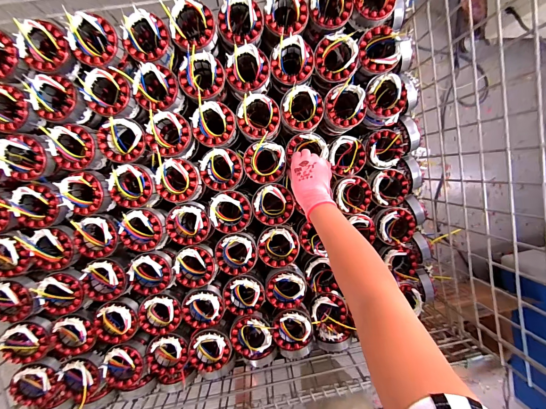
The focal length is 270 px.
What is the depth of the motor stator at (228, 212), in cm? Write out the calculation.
Edge pixels: (208, 212), (252, 212)
Actual span ≈ 9.2 cm
Span in the image = 252 − 208 = 44 px
Distance = focal length × actual span ÷ span in the image = 270 × 9.2 ÷ 44 = 56.5 cm
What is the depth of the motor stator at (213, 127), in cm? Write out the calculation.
Edge pixels: (191, 123), (236, 123)
Actual span ≈ 9.2 cm
Span in the image = 236 − 191 = 45 px
Distance = focal length × actual span ÷ span in the image = 270 × 9.2 ÷ 45 = 55.2 cm
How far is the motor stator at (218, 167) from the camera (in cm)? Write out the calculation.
Edge pixels: (199, 169), (243, 169)
Actual span ≈ 9.2 cm
Span in the image = 243 − 199 = 44 px
Distance = focal length × actual span ÷ span in the image = 270 × 9.2 ÷ 44 = 56.5 cm
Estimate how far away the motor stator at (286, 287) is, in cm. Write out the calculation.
Edge pixels: (286, 265), (286, 309)
Actual span ≈ 9.5 cm
Span in the image = 309 − 265 = 44 px
Distance = focal length × actual span ÷ span in the image = 270 × 9.5 ÷ 44 = 58.3 cm
